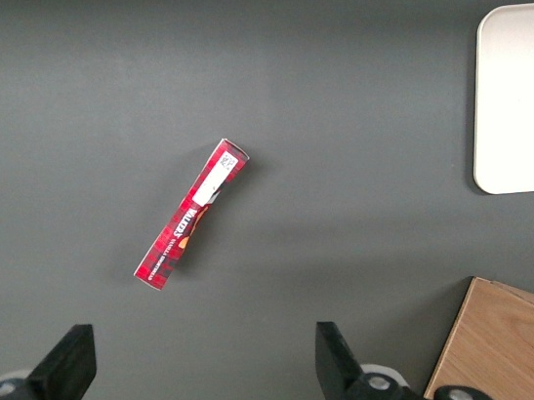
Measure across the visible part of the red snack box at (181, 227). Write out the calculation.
True size ≈ 22.0 cm
Edge pixels: (145, 282), (236, 146)
Size in the image = √((236 - 145)² + (282 - 146)²) = 164 px
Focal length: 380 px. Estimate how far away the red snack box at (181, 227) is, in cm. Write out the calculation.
Depth = focal length × true size / size in the image = 380 × 22.0 / 164 = 51.0 cm
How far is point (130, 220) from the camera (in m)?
0.57
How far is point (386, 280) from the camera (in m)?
0.59
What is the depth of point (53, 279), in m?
0.58
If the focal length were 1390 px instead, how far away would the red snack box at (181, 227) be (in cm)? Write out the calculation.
Depth = focal length × true size / size in the image = 1390 × 22.0 / 164 = 186.5 cm
